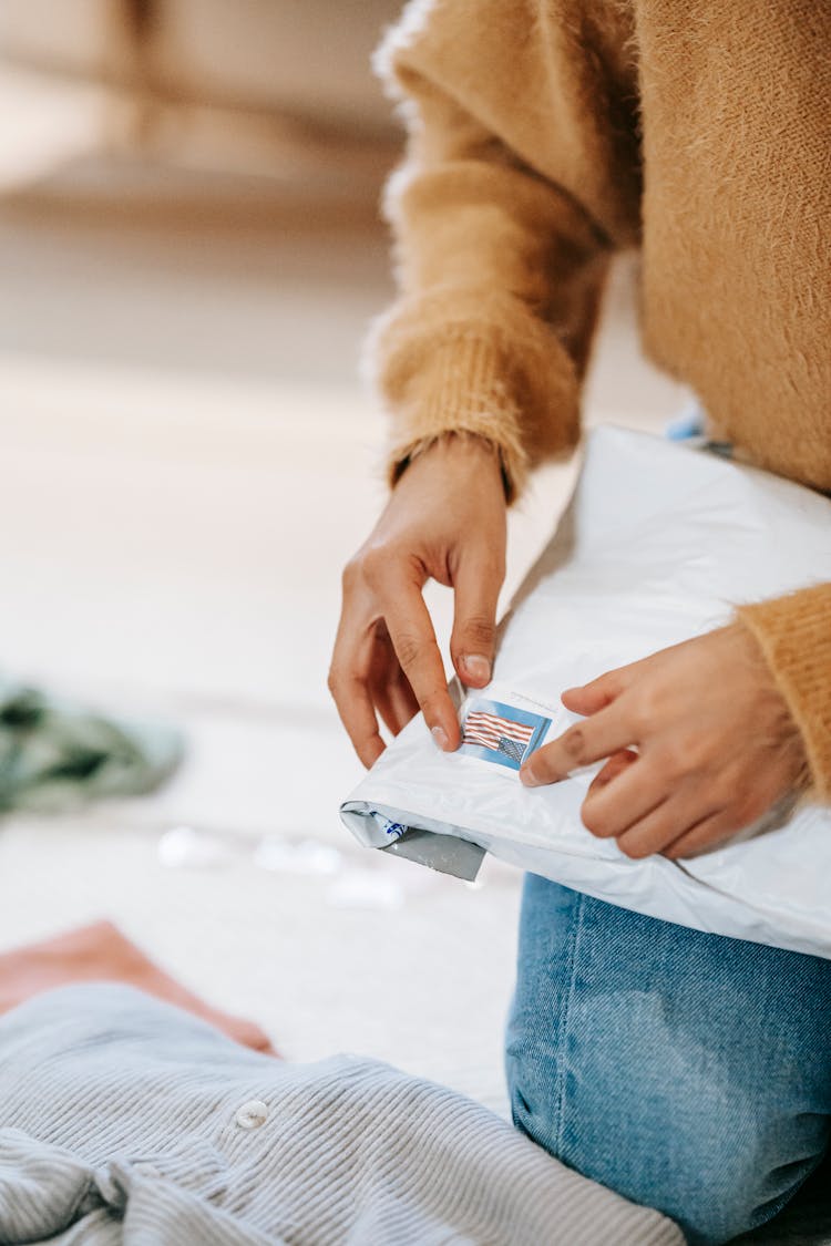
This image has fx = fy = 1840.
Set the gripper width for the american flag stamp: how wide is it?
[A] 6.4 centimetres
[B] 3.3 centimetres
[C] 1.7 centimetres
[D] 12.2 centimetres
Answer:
B
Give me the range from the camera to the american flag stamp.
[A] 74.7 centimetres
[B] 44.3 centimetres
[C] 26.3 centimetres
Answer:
A
